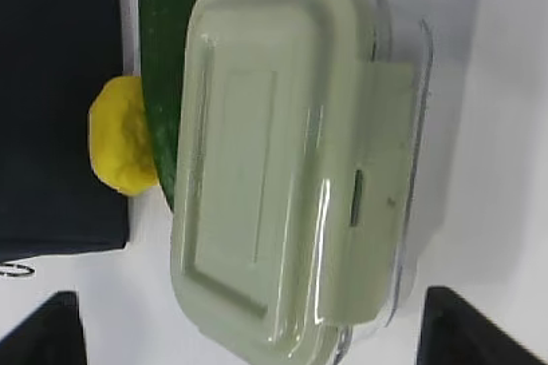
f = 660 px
Input: Quick one: lateral offset from the jaws to the lemon in centimetres?
Output: 6.6 cm left
Input: how far do I still have to push forward to be even with the lemon
Give it in centimetres.
Output: Approx. 25.2 cm
